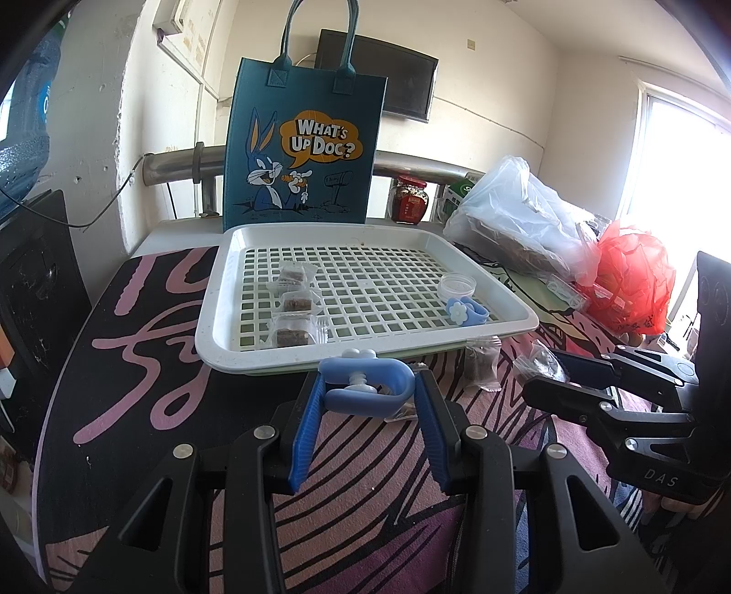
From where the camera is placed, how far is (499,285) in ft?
1.01

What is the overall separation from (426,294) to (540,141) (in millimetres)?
2607

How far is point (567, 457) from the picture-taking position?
0.06 metres

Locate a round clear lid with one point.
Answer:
(457, 287)

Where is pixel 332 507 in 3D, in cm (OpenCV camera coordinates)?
(-1.8, 10.8, 12.2)

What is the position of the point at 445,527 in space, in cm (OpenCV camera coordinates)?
(4.4, 12.3, 11.6)

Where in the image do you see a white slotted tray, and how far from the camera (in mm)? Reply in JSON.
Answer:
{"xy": [215, 320], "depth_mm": 178}

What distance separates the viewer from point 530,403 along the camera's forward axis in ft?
0.42

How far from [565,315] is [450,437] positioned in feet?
1.28

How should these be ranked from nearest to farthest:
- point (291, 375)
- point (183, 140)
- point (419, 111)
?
point (291, 375) < point (183, 140) < point (419, 111)

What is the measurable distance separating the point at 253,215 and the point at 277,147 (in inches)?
4.72

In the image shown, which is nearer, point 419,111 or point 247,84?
point 247,84

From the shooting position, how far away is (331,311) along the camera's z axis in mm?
252

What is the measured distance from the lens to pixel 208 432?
14.2cm

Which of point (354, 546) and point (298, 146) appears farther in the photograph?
point (298, 146)

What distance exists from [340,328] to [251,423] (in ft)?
0.35

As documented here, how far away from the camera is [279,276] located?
0.825 feet

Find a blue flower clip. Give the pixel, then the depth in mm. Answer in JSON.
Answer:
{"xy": [466, 313], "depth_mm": 256}

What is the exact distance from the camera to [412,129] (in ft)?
4.93

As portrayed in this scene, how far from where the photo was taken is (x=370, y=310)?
266 millimetres
